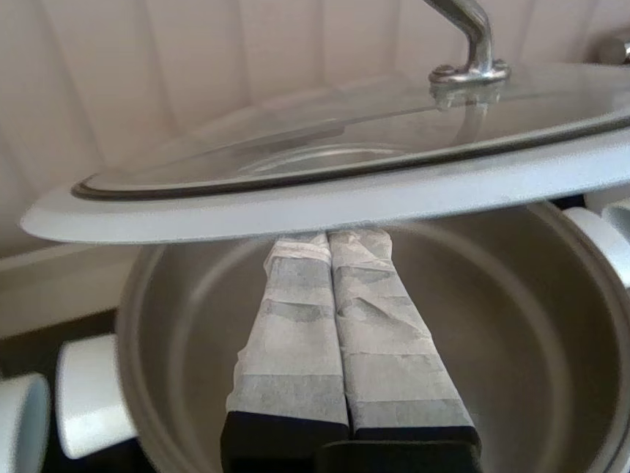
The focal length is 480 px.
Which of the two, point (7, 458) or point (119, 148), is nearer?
point (7, 458)

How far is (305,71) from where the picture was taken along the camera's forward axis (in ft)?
1.430

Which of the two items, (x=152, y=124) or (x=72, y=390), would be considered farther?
(x=152, y=124)

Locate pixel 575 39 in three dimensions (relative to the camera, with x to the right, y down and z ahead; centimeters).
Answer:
(27.8, -21.0, 52.4)

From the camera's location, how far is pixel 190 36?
0.387m

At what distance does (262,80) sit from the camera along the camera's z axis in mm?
430

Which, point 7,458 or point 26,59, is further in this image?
point 26,59

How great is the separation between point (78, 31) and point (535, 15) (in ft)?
1.399

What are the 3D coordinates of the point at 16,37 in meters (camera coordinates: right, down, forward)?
(-0.226, -0.151, 0.343)

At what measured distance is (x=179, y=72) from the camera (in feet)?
1.323

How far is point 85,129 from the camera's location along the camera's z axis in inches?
16.01

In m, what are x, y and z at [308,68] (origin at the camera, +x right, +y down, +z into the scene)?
(-0.006, -0.154, 0.436)

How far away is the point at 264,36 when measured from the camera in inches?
15.97

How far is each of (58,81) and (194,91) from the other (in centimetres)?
11.1

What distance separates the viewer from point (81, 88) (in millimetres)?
384

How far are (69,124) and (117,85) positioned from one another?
56 mm

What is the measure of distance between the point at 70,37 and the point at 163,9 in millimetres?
76

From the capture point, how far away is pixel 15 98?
37.1cm

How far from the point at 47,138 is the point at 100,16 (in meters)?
0.119

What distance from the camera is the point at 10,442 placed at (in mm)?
248

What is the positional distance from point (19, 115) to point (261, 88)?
0.208m
